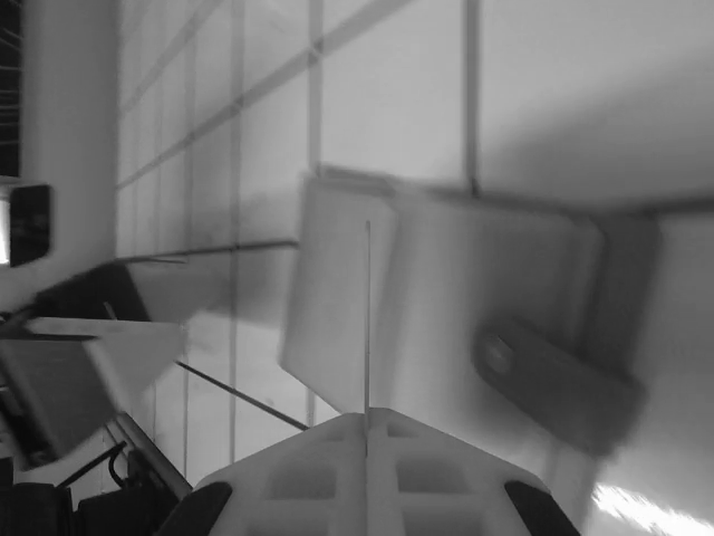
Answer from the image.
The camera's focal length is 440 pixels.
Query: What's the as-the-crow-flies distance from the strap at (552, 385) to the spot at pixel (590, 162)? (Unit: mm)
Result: 63 mm
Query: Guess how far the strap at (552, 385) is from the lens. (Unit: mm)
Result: 119 mm
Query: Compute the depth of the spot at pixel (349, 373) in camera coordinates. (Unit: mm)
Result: 200 mm
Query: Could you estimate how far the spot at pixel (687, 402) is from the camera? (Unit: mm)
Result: 105 mm
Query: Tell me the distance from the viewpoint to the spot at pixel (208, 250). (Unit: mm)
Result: 348 mm
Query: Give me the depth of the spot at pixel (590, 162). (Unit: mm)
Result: 123 mm
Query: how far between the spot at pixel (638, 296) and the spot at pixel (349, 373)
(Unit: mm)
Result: 122 mm
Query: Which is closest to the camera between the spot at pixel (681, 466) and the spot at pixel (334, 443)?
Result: the spot at pixel (334, 443)
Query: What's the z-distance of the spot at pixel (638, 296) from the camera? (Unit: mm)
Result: 112 mm
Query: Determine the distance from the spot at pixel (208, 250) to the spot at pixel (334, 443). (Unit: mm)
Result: 299 mm
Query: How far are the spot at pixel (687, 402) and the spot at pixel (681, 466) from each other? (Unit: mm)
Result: 16 mm
